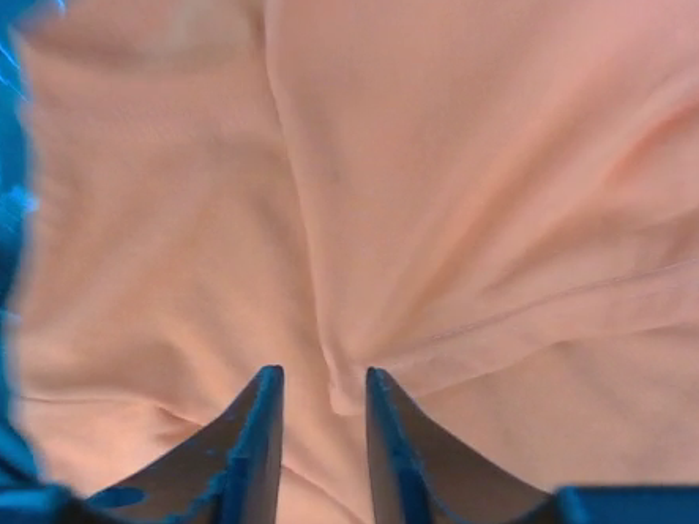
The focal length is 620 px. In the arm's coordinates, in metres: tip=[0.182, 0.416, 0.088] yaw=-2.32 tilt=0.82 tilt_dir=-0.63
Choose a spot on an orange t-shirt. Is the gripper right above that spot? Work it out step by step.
Orange t-shirt: pixel (500, 161)
Spot straight below the gripper: (352, 343)
Offset right in the image ≈ 0.053 m
Offset up in the image ≈ 0.064 m
Image right, in the arm's axes = (cos(yaw), sin(yaw)) = (cos(-2.32), sin(-2.32)) = (-0.681, -0.732)
Image up, in the arm's axes = (-sin(yaw), cos(yaw)) = (0.732, -0.681)
Move = offset right × image right + offset up × image up = 0.053 × (-0.681, -0.732) + 0.064 × (0.732, -0.681) = (0.011, -0.082) m
Target = tip + move = (0.182, 0.416) + (0.011, -0.082) = (0.193, 0.334) m
Distance to move = √(0.011² + (-0.082)²) = 0.083 m
Lined up (within 0.02 m)? 0.083 ≥ 0.02, so no
